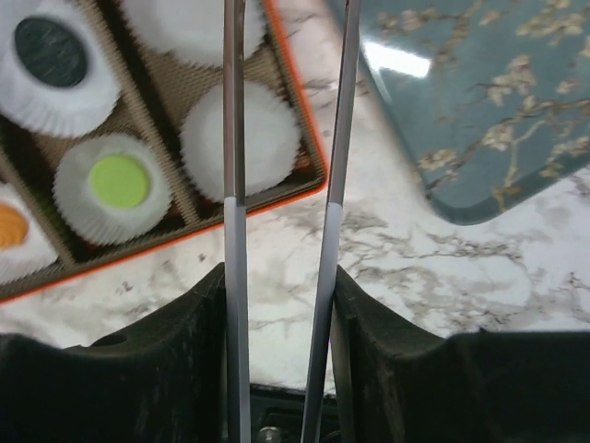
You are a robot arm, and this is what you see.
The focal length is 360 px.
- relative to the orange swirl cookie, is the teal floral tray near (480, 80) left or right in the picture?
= right
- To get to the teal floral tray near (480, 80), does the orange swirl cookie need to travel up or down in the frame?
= up
